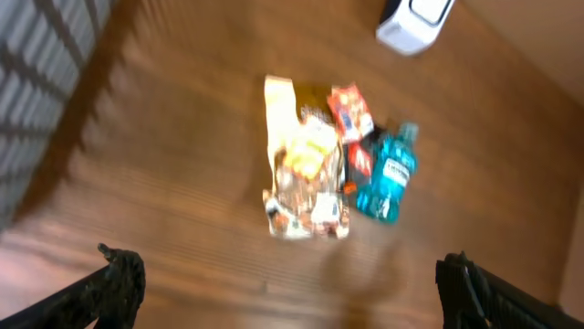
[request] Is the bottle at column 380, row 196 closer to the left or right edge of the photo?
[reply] Right
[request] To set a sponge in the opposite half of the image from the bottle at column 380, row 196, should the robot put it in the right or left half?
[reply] Left
